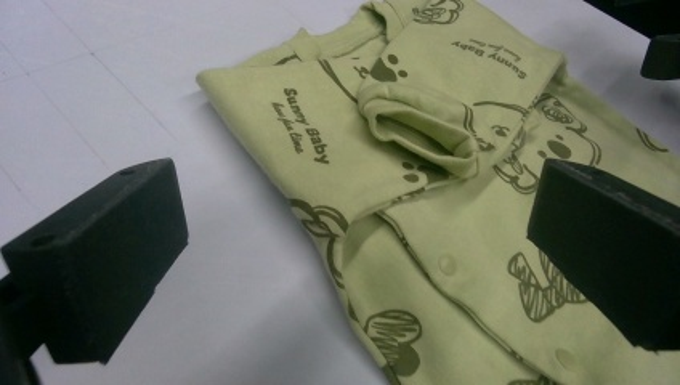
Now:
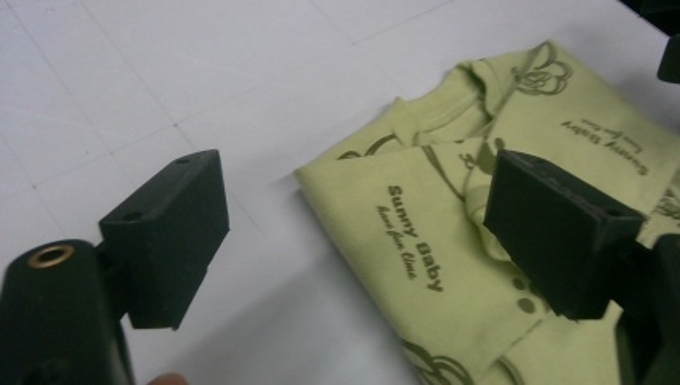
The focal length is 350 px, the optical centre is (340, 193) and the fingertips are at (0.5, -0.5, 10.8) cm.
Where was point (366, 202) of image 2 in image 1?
[260, 98]
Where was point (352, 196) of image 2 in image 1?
[247, 93]
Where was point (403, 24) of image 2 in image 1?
out of view
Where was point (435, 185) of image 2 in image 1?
[330, 89]
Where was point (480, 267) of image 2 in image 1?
[369, 150]
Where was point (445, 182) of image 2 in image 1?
[339, 87]
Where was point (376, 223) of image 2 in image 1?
[268, 113]
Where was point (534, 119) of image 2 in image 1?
[427, 41]
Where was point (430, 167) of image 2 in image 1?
[326, 76]
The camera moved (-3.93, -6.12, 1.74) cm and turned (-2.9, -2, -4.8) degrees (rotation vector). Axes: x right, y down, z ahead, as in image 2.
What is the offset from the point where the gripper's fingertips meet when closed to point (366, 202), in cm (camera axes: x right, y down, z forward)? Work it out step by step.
Match in image 1: (260, 98)
Lens distortion: small
Without the rotation = (260, 98) rotated by (2.9, 2, 4.8) degrees = (281, 74)
Disparity in y = 74 - 202 = -128 px
Pixels from centre = 74 - 193 = -119 px
Depth = (focal length × move down - pixels from centre × move ahead) / disparity = (350 × (-6.12) - (-119) × 1.74) / (-128) = (-2142 - (-207.06)) / (-128) = -1934.94 / (-128) = 15.1 cm
Right of the camera = (x - centre x) × depth / focal length = (366 - 340) × 15.1 / 350 = 1.1 cm
Down from the camera = (y - centre y) × depth / focal length = (202 - 193) × 15.1 / 350 = 0.4 cm
Offset = (right, down, depth) - fingertips = (1.1, 0.4, 15.1) - (0.5, -0.5, 10.8) = (0.6, 0.9, 4.3) cm
Between the fingers? no
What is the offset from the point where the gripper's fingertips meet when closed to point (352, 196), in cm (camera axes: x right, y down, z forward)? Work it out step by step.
Match in image 1: (247, 93)
Lens distortion: small
Without the rotation = (247, 93) rotated by (2.9, 2, 4.8) degrees = (268, 67)
Disparity in y = 67 - 196 = -129 px
Pixels from centre = 67 - 193 = -126 px
Depth = (focal length × move down - pixels from centre × move ahead) / disparity = (350 × (-6.12) - (-126) × 1.74) / (-129) = (-2142 - (-219.24)) / (-129) = -1922.76 / (-129) = 14.9 cm
Right of the camera = (x - centre x) × depth / focal length = (352 - 340) × 14.9 / 350 = 0.5 cm
Down from the camera = (y - centre y) × depth / focal length = (196 - 193) × 14.9 / 350 = 0.1 cm
Offset = (right, down, depth) - fingertips = (0.5, 0.1, 14.9) - (0.5, -0.5, 10.8) = (0.0, 0.6, 4.1) cm
Between the fingers? no
